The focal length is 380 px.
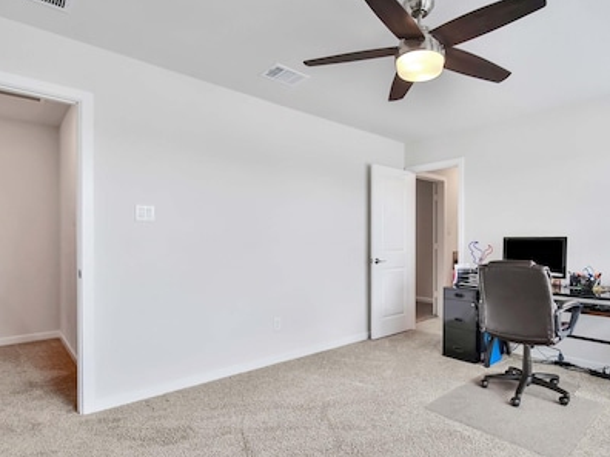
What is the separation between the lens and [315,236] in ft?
13.1

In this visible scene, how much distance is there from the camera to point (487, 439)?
1.97 m

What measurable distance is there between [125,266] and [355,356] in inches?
83.9

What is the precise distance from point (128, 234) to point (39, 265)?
2727mm

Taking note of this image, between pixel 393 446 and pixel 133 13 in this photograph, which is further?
pixel 133 13

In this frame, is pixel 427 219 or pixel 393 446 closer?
pixel 393 446

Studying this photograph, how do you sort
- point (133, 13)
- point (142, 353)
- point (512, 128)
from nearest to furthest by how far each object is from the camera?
point (133, 13) < point (142, 353) < point (512, 128)

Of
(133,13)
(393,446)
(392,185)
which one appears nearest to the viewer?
(393,446)

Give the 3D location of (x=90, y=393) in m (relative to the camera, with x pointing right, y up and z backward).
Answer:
(-1.40, -1.13, -2.82)

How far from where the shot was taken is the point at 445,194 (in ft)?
19.7

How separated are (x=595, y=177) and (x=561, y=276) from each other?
0.95 m

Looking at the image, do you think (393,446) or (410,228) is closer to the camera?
(393,446)

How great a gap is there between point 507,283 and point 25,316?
5244mm

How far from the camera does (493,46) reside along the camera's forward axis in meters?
2.42

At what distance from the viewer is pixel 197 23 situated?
259cm

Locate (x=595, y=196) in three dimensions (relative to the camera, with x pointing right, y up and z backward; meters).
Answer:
(2.62, 0.30, -3.03)

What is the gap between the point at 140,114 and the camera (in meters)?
3.17

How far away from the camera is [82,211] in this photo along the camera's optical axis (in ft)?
9.58

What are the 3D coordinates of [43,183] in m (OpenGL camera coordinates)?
(-2.90, 0.47, -5.16)

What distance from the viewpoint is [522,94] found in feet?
10.2

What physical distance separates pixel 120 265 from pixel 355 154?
2570 millimetres

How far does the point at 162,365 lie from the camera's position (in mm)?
3110

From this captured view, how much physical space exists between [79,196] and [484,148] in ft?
11.9
